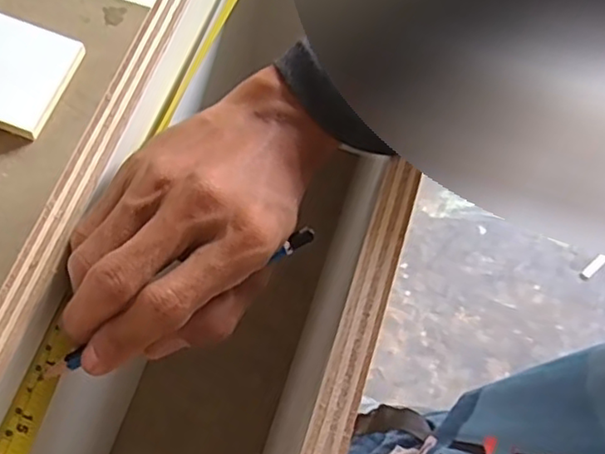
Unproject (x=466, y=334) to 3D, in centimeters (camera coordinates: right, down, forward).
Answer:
(34.6, 23.4, 146.2)

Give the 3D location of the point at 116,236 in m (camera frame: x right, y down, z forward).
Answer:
(-0.076, 0.004, 0.256)

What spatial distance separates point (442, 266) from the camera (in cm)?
152.7

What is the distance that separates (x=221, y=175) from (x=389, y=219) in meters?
0.098

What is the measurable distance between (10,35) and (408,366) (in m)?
1.049

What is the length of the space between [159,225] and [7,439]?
0.118 metres

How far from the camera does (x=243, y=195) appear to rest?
0.857ft

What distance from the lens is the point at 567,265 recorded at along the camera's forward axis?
157.2cm

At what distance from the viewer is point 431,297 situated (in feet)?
4.882

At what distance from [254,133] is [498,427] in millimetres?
238

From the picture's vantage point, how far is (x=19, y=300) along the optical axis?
0.839ft

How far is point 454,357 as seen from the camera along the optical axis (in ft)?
4.718

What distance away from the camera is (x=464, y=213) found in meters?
1.585

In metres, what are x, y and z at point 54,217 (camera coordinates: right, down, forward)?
(-0.110, -0.004, 0.273)

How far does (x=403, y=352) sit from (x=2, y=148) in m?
1.010

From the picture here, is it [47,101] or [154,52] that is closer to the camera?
[154,52]

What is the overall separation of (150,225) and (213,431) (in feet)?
1.162

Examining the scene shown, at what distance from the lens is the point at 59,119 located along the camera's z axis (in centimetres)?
66.1

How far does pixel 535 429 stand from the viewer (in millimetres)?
380
